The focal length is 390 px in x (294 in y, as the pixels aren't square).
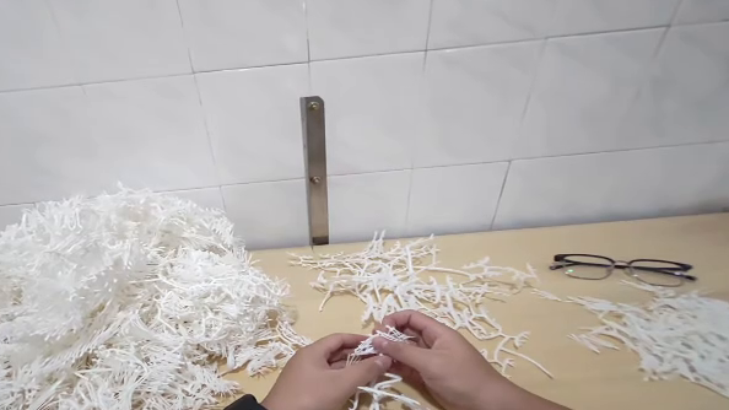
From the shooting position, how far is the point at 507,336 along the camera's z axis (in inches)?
17.46

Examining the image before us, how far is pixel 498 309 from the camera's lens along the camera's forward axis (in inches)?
19.59

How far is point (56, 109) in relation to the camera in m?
0.487

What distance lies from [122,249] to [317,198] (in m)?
0.362

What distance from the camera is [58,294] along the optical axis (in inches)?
10.20

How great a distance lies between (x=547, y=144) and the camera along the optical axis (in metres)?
0.703

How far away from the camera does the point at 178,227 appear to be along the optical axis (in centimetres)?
47.6

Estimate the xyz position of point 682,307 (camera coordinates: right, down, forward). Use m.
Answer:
(0.348, 0.160, 0.517)

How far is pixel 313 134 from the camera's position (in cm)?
58.1

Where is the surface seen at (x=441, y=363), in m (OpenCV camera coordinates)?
(0.063, 0.172, 0.317)

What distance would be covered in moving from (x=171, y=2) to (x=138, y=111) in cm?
16.6

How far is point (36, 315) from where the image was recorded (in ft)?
0.821

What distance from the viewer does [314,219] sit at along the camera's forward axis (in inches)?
26.07

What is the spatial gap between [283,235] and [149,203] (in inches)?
10.12

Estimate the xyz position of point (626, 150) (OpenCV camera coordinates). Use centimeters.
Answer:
(38.4, -9.8, 74.3)

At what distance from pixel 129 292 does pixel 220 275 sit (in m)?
0.098

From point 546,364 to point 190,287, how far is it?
1.232 ft
